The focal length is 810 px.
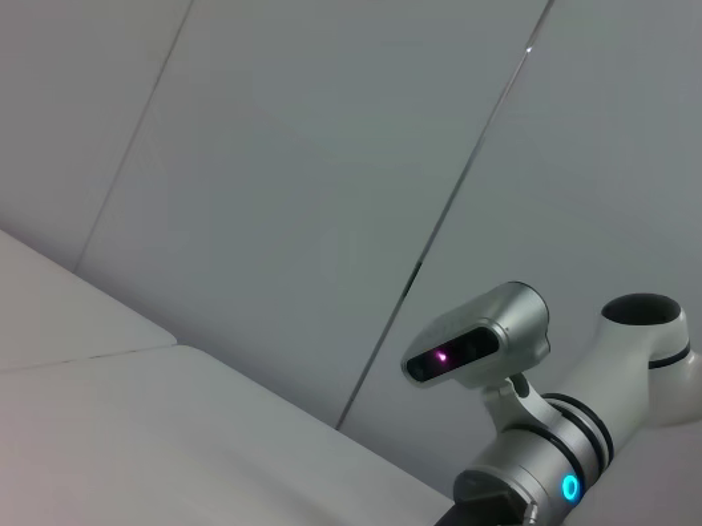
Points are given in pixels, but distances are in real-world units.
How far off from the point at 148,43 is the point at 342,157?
28.6cm

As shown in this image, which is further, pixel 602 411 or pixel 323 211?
pixel 323 211

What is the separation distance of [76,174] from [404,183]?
421 mm

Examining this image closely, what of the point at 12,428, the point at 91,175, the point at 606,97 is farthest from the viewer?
the point at 91,175

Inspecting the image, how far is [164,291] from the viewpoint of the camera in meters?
0.987

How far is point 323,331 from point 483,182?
24.7 centimetres

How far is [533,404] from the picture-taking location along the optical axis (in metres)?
0.493

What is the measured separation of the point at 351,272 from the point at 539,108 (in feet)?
0.889

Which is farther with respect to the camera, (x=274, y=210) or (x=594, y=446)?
(x=274, y=210)

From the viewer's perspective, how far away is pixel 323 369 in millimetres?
934

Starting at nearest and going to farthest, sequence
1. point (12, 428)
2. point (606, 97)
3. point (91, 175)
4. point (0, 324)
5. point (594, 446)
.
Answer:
point (594, 446), point (12, 428), point (0, 324), point (606, 97), point (91, 175)

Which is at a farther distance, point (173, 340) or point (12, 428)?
point (173, 340)

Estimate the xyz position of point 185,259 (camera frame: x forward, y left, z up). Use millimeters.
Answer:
(979, 201, 4)

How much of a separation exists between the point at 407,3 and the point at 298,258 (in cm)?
31.0

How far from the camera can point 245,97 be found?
0.954m

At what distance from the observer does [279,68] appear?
0.941 meters

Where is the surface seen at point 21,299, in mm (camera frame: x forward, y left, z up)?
(824, 336, -37)

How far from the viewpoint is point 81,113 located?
101.2cm

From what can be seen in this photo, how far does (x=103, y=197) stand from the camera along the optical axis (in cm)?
100.7

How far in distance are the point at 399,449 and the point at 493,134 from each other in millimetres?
363

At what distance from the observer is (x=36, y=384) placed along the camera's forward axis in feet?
2.137

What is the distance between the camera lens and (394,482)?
0.823m

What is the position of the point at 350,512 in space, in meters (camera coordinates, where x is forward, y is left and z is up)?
(0.705, 0.001, -0.216)
